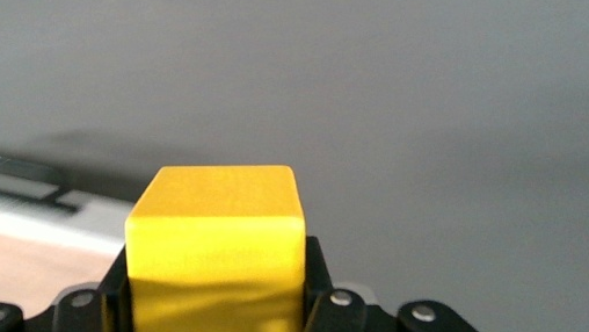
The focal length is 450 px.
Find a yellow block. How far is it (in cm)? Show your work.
Location: (215, 233)
Endpoints: (128, 271), (304, 271)
Size in pixels = 304 − 128 = 176 px
Actual size ≈ 4.7 cm
Distance = focal length × actual size ÷ size in pixels = 450 × 4.7 ÷ 176 = 12.0 cm
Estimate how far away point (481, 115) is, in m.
0.456
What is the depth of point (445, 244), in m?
0.488
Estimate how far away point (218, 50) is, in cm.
48.3
